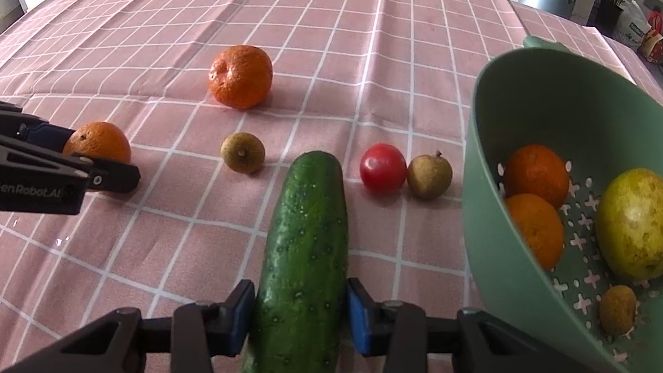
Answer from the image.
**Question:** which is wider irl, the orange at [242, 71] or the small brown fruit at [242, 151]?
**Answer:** orange

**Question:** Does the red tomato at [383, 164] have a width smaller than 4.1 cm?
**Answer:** Yes.

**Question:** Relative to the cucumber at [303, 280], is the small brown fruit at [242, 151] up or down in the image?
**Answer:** up

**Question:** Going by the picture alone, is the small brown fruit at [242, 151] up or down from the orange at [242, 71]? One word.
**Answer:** down

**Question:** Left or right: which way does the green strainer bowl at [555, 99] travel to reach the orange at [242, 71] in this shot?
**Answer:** left

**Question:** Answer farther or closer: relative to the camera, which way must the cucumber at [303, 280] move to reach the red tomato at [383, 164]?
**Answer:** farther

